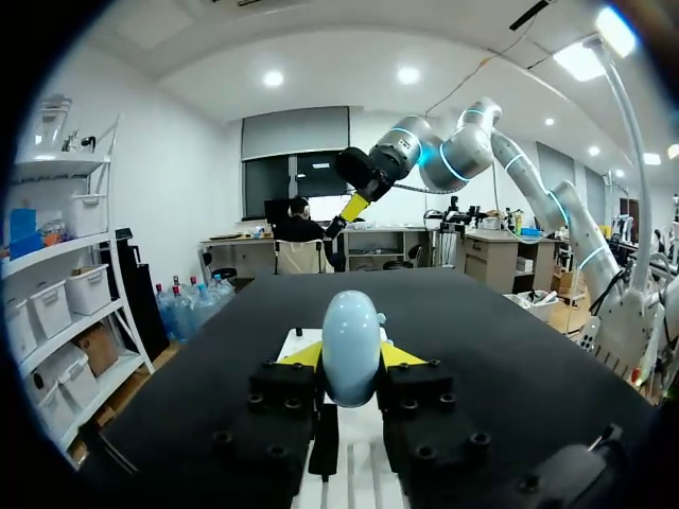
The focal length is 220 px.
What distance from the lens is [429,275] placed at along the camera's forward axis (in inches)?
26.51

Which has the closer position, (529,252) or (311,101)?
(529,252)

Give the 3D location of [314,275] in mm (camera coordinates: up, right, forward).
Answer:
(-52, -114, 714)

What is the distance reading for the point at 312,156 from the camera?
109.84 inches

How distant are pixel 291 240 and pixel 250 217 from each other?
4.719ft

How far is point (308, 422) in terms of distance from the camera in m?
0.06

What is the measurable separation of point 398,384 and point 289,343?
0.29 metres

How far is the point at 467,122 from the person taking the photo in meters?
0.40

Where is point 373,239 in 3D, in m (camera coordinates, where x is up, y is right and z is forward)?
(0.239, 0.289, 2.676)

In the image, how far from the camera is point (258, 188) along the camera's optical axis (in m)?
2.88

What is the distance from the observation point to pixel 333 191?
112.70 inches

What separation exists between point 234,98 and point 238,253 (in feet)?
6.64

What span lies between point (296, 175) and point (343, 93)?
1.27 metres

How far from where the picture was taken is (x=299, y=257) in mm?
1861

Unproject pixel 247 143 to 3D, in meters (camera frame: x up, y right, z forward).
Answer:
(1.653, -1.464, 2.654)

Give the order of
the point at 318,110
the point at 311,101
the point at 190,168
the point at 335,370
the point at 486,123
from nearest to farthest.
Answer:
the point at 335,370, the point at 486,123, the point at 190,168, the point at 311,101, the point at 318,110

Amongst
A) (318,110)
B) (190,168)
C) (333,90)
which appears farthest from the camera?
(318,110)

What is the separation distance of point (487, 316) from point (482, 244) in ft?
5.19

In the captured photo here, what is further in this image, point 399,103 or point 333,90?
point 399,103

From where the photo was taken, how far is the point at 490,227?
88.34 inches

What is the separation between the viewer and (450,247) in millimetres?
2446

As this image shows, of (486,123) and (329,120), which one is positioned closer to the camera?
(486,123)

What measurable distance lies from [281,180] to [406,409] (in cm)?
317.0
